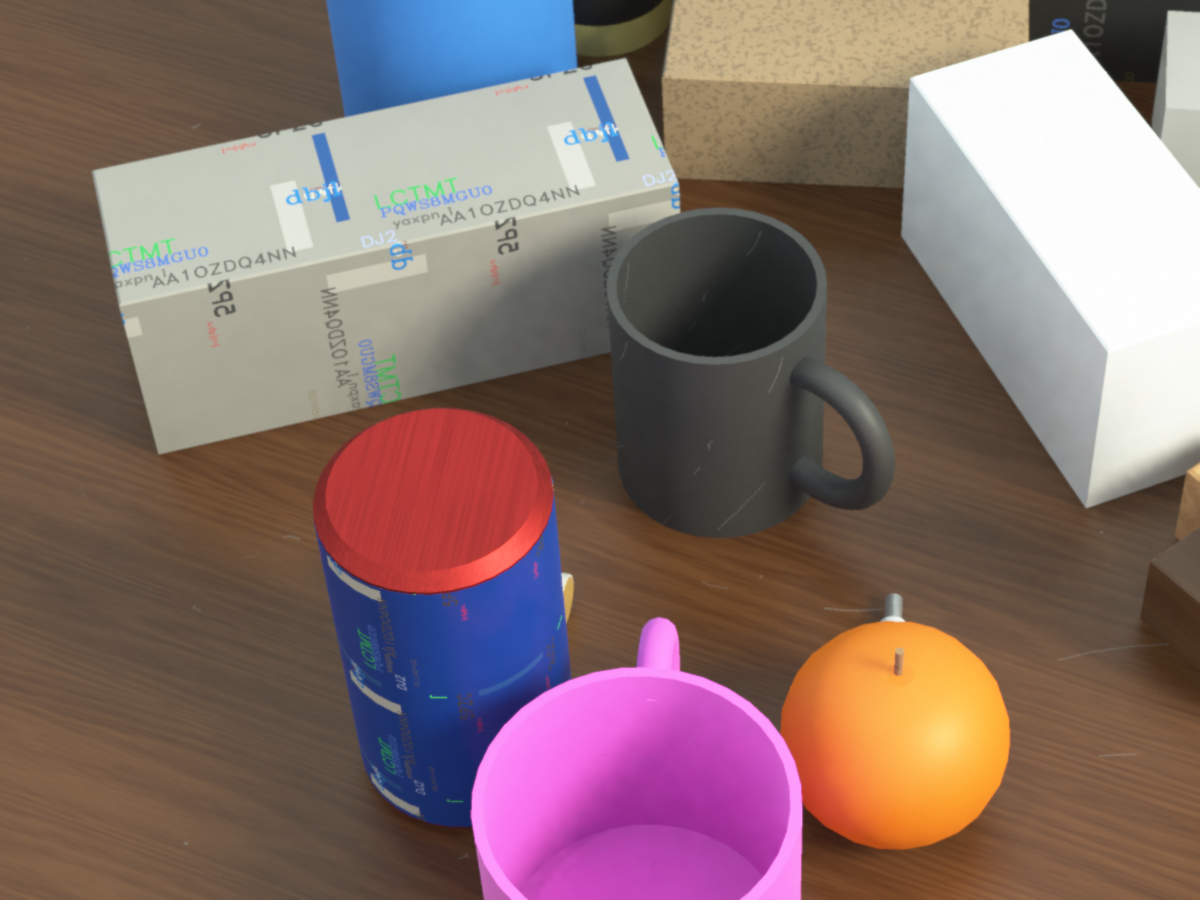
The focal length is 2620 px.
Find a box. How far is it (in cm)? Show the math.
Location: (380, 251)
Edge pixels: (121, 313), (678, 189)
Size in pixels = √((678 − 121)² + (313 − 189)²) = 571 px
True size ≈ 18.5 cm
Depth = focal length × true size ÷ size in pixels = 2620 × 18.5 ÷ 571 = 84.9 cm
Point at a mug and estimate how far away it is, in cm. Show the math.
Location: (738, 410)
Edge pixels: (700, 209), (770, 526)
Size in pixels = √((770 − 700)² + (526 − 209)²) = 325 px
True size ≈ 10.6 cm
Depth = focal length × true size ÷ size in pixels = 2620 × 10.6 ÷ 325 = 85.5 cm
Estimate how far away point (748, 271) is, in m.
0.850
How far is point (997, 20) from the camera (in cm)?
94.1
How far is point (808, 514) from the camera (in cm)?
85.8
